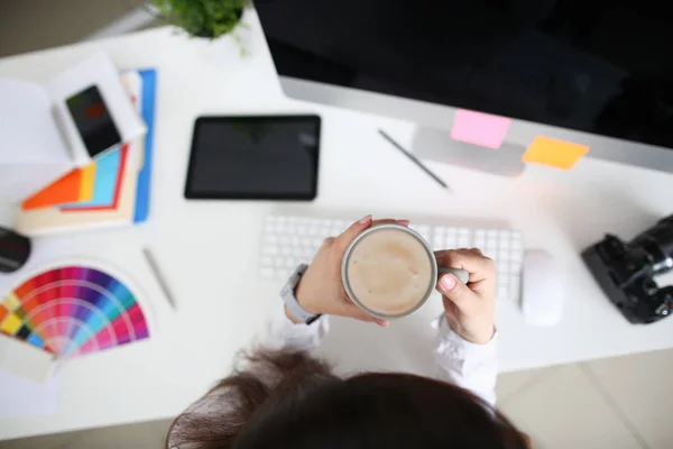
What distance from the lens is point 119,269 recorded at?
804mm

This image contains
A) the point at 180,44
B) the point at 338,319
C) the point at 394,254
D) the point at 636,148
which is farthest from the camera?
the point at 180,44

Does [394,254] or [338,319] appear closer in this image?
[394,254]

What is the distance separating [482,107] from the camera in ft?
2.13

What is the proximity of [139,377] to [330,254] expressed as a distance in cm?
40

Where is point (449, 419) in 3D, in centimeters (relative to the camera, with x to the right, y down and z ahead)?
(11, 18, 44)

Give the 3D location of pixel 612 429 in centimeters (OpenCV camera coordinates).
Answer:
(62, 46, 105)

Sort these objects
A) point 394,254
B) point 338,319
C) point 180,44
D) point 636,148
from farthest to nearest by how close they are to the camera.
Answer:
1. point 180,44
2. point 338,319
3. point 636,148
4. point 394,254

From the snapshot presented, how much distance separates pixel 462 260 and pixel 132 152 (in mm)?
630

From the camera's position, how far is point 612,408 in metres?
1.05

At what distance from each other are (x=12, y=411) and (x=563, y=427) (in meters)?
1.09

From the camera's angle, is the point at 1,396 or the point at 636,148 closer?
the point at 636,148

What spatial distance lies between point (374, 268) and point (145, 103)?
621 mm

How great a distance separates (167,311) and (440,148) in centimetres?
53

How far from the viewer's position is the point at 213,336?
2.49 feet

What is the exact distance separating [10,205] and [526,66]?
35.2 inches

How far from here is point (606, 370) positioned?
105 cm

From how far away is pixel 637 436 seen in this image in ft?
3.48

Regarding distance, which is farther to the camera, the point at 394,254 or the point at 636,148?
the point at 636,148

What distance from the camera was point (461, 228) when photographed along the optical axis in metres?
0.73

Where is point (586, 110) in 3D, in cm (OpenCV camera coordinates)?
(32, -14, 60)

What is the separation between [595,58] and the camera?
52 cm

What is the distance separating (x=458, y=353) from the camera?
2.18 feet
